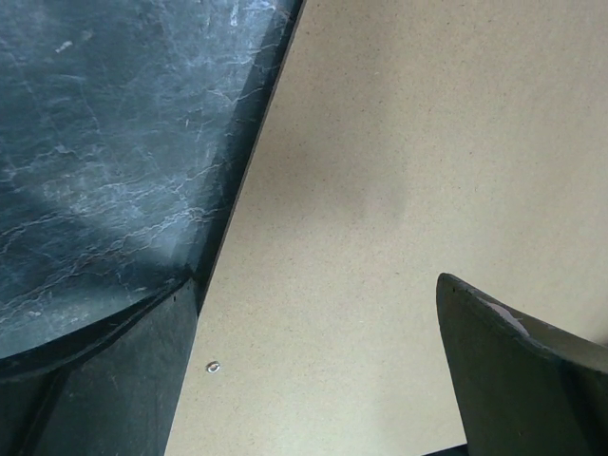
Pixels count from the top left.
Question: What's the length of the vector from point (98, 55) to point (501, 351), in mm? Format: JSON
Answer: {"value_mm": 110}

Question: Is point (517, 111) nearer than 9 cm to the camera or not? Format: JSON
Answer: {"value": false}

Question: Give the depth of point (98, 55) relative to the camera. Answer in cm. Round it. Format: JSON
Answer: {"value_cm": 9}

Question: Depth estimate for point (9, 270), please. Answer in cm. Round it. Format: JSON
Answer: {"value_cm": 10}

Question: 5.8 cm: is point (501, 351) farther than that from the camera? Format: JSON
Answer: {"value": true}

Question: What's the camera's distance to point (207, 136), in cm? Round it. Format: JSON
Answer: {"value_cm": 12}

